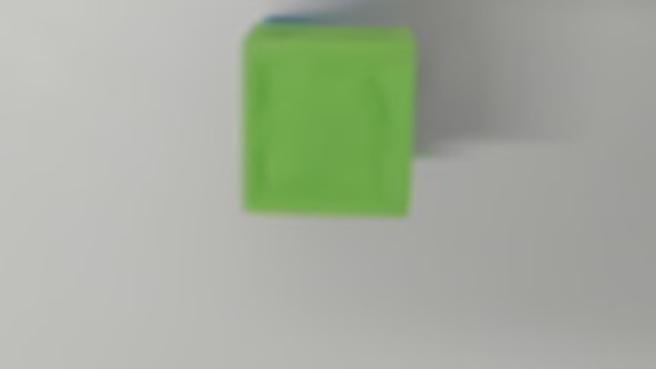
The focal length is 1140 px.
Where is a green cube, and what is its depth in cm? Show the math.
Pixel: (329, 89)
Endpoints: (245, 115), (412, 120)
Size in pixels = √((412 - 245)² + (120 - 115)²) = 167 px
True size ≈ 5.2 cm
Depth = focal length · true size / size in pixels = 1140 · 5.2 / 167 = 35.5 cm
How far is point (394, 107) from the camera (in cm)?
35.6
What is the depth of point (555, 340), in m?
0.486
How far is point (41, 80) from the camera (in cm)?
45.8
